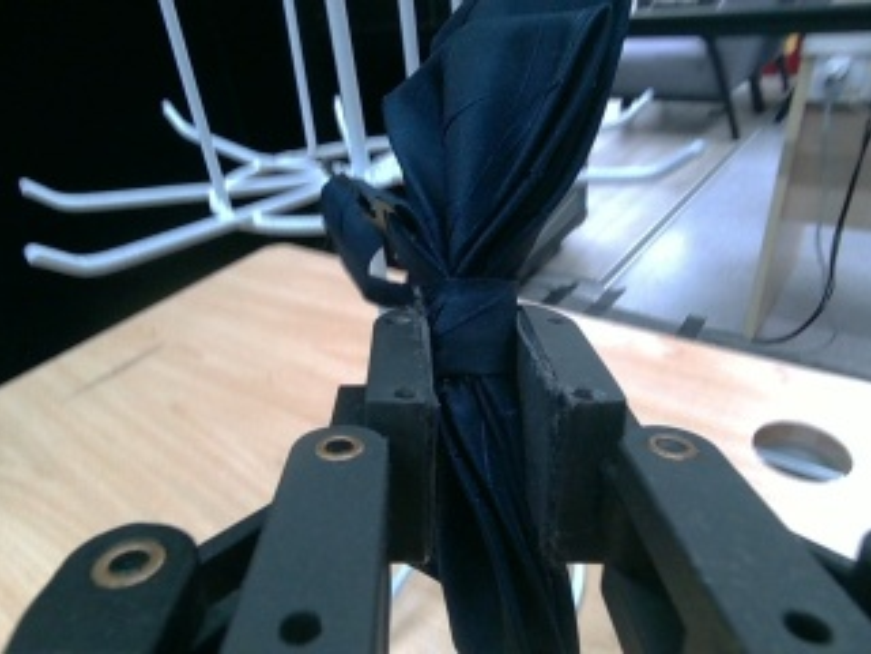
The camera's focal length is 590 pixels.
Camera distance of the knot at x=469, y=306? 10.0 centimetres
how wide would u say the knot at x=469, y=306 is 1.4 centimetres
